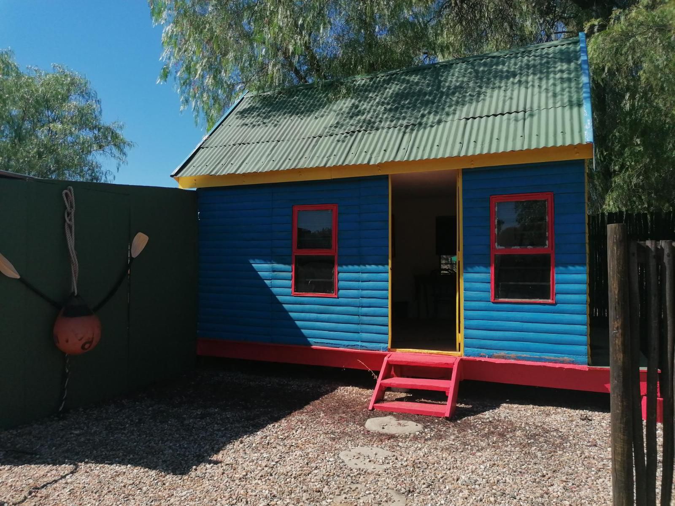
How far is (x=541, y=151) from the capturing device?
18.0 ft

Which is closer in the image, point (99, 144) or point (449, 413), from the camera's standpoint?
point (449, 413)

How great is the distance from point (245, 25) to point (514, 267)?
9715 mm

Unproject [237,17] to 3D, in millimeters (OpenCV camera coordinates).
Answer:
(-2405, -5665, 12203)

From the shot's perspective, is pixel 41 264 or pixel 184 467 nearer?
pixel 184 467

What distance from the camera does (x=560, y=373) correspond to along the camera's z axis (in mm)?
5438

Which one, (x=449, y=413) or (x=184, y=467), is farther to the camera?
(x=449, y=413)

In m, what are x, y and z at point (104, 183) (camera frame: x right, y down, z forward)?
(-2.59, -0.77, 5.67)

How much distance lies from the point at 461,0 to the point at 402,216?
651 cm

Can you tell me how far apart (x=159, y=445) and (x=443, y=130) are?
4.76 meters

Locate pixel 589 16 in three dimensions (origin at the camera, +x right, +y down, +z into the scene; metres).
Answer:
(5.93, -5.55, 11.95)

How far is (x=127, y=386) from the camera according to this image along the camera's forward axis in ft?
20.2

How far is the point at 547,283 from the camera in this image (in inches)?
219

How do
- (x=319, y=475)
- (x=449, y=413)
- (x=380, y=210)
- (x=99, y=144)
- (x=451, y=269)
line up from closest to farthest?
(x=319, y=475)
(x=449, y=413)
(x=380, y=210)
(x=451, y=269)
(x=99, y=144)

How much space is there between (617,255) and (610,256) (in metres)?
0.03

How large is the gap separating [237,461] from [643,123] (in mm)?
9885

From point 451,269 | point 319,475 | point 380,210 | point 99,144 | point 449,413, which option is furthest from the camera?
point 99,144

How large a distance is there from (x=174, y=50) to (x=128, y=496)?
12.4 m

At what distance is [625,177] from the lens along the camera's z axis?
10352mm

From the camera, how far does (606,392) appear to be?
215 inches

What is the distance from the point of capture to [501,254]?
5.77 meters

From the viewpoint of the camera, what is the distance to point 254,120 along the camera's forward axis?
335 inches

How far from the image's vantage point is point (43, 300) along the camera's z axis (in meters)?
5.15
